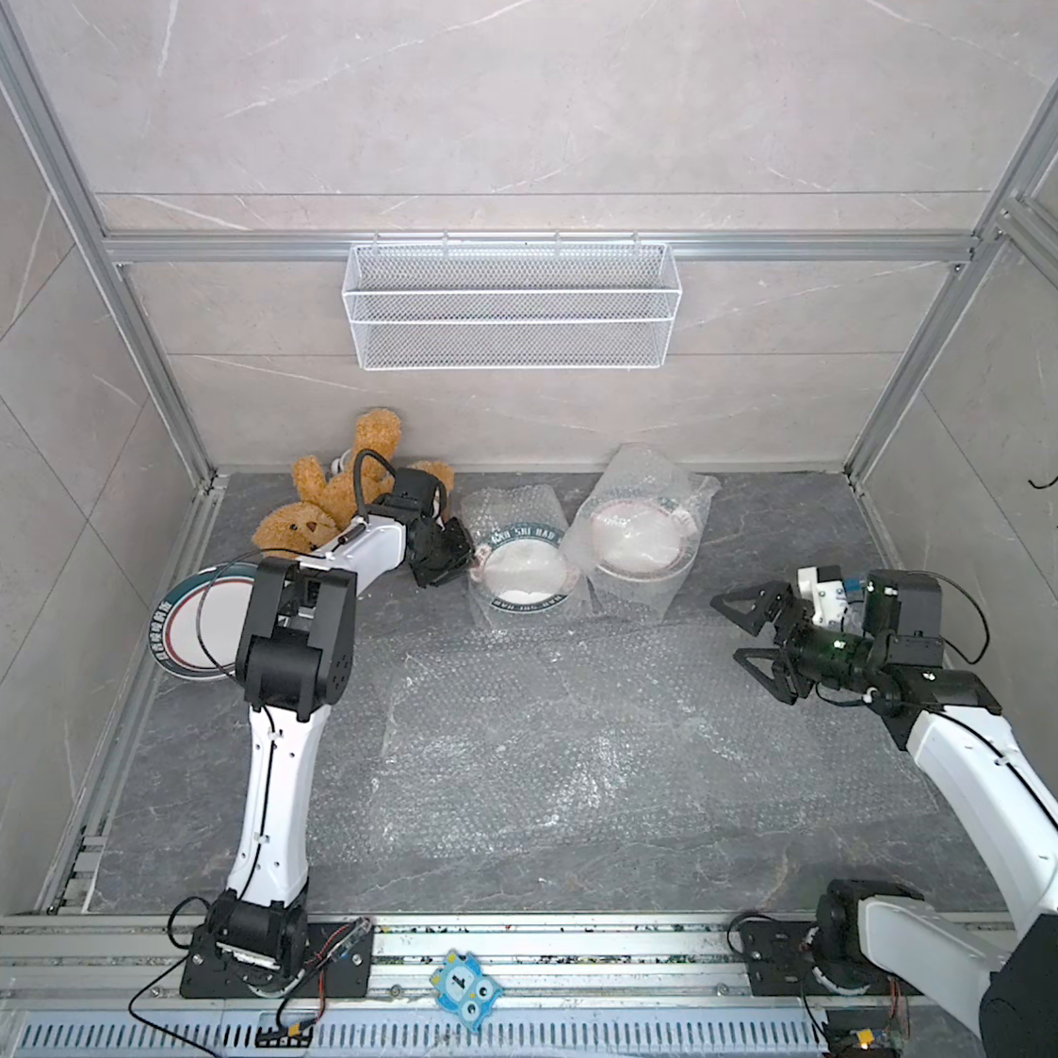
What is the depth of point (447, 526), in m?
1.005
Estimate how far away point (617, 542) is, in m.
1.103
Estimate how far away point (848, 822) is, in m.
0.850
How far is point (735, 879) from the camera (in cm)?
81.1
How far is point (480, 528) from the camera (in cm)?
108.6
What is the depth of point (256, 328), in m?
1.047
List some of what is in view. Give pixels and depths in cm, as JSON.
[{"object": "white wire mesh basket", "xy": [409, 316], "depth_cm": 101.8}]
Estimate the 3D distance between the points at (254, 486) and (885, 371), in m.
1.082
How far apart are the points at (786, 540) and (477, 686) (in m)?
0.575
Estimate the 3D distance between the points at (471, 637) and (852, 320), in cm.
74.8
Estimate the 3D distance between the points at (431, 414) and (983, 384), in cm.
82.8
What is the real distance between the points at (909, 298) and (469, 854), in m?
0.990
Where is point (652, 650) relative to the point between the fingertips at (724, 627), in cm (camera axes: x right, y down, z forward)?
-4.6, 5.8, 17.4
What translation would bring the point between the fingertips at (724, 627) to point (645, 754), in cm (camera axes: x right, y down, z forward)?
-7.6, 17.6, 8.1
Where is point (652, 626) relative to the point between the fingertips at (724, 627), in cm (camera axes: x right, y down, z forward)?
-4.0, 2.8, 20.5
